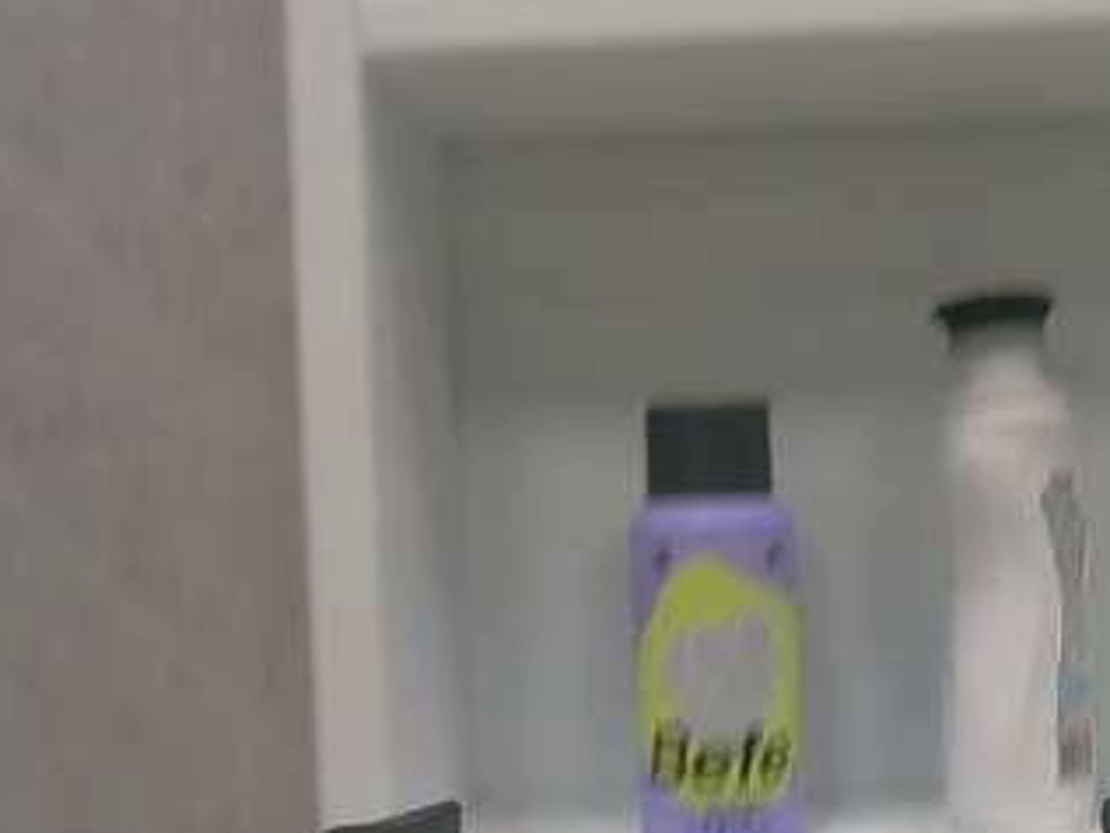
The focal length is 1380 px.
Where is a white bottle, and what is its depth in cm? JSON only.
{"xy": [1024, 705], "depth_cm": 35.0}
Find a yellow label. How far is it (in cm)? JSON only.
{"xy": [719, 652], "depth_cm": 34.8}
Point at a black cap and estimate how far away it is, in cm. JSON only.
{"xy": [702, 449], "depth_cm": 36.1}
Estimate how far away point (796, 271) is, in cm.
41.0
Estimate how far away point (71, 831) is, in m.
0.415
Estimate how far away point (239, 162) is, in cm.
40.6
